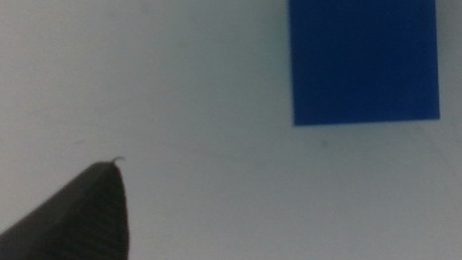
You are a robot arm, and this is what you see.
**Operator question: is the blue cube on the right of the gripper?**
yes

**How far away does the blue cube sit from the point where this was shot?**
20.5 centimeters

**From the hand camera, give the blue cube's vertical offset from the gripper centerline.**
up: 0.8 centimeters

